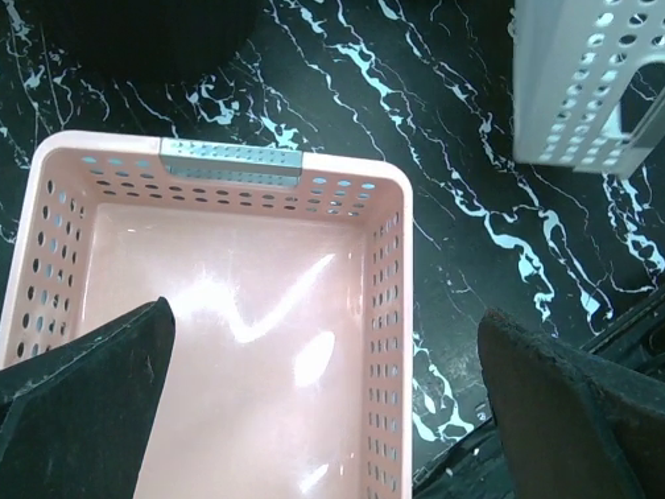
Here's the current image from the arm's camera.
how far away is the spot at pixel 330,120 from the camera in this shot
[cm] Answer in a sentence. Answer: From where the picture was taken, the spot at pixel 330,120 is about 43.5 cm away.
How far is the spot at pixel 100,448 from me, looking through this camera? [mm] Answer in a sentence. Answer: The spot at pixel 100,448 is at a depth of 104 mm.
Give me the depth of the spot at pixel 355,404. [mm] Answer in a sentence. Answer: Measured from the camera, the spot at pixel 355,404 is 351 mm away.
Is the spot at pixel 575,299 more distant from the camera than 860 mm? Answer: Nope.
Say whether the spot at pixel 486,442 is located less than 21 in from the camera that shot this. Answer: Yep.
